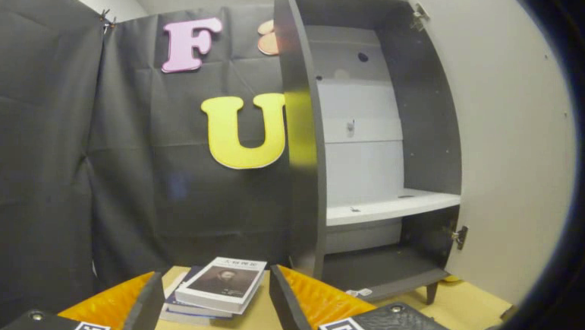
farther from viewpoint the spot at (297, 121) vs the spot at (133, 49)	spot at (133, 49)
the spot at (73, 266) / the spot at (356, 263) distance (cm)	102.7
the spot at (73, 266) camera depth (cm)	57.5
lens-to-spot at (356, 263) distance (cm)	65.7
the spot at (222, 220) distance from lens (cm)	92.4
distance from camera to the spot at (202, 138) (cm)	92.2
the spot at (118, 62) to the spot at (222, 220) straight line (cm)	99.0
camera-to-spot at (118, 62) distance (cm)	84.5
